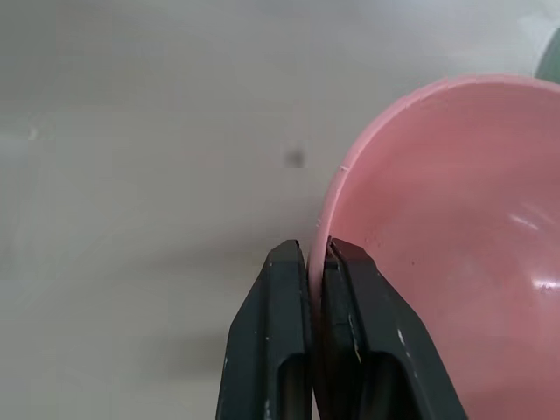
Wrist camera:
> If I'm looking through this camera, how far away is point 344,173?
Depth: 0.081 meters.
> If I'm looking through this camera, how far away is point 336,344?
Depth: 0.063 meters.
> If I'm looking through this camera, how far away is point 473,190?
Depth: 0.127 meters.
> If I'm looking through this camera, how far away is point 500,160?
Depth: 0.122 meters.
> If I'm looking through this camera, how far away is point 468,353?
Depth: 0.125 meters.
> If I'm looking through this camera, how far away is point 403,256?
Depth: 0.125 meters.
